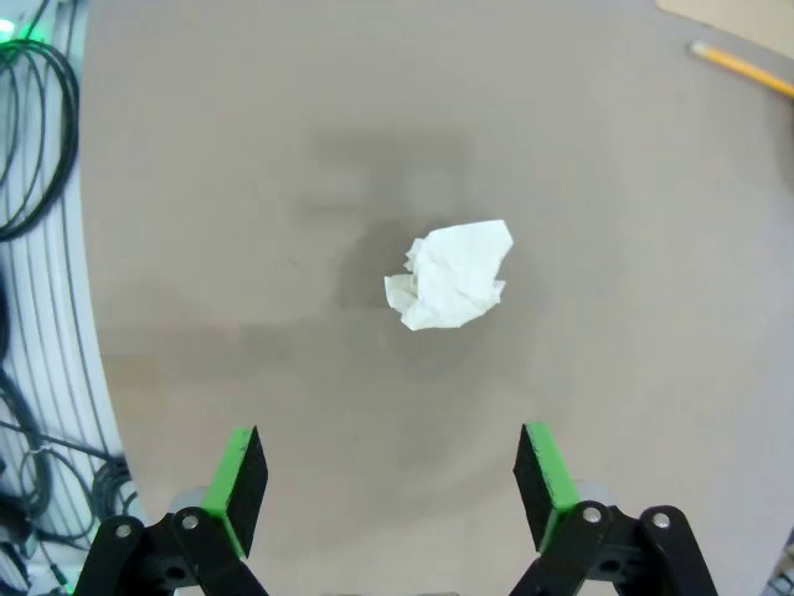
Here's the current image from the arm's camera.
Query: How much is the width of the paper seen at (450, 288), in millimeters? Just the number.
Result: 55
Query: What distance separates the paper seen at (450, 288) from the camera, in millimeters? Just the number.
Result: 203
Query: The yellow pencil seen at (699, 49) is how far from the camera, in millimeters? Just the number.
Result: 213
